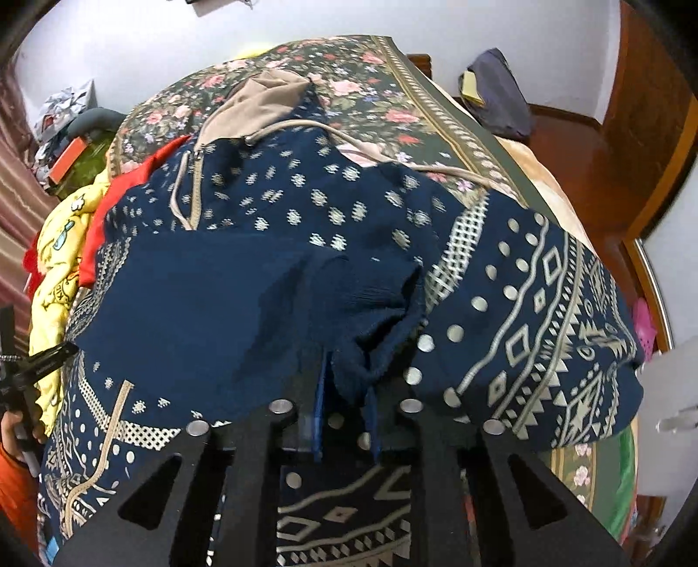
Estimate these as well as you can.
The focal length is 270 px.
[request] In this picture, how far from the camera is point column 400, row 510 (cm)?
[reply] 8.1 cm
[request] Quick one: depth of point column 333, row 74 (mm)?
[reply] 376 mm
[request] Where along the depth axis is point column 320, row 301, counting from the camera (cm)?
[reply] 13.2 cm
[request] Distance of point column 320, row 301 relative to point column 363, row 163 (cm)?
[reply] 13.9 cm
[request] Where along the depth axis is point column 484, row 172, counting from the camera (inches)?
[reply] 7.3 in
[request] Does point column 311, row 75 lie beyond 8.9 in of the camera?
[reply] yes
